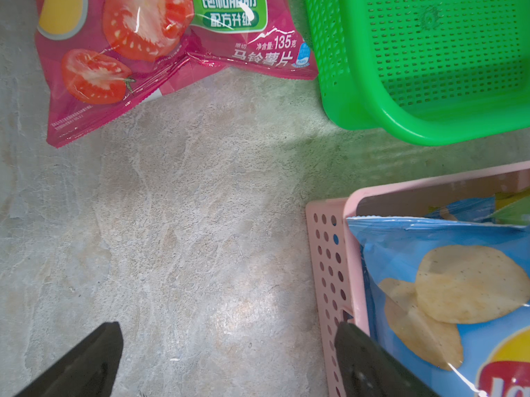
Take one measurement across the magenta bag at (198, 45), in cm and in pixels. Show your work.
Real size ≈ 16.6 cm
Edge pixels: (41, 64), (299, 34)
Size in the image = sqrt((299 - 41)^2 + (64 - 34)^2) = 260 px
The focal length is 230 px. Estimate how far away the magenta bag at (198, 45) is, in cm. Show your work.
Distance from the camera = focal length * real size / size in the image = 230 * 16.6 / 260 = 14.7 cm
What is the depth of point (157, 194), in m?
0.218
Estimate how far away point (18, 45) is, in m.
0.198
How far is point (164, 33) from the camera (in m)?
0.139
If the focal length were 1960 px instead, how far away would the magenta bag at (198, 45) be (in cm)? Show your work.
Distance from the camera = focal length * real size / size in the image = 1960 * 16.6 / 260 = 125.1 cm
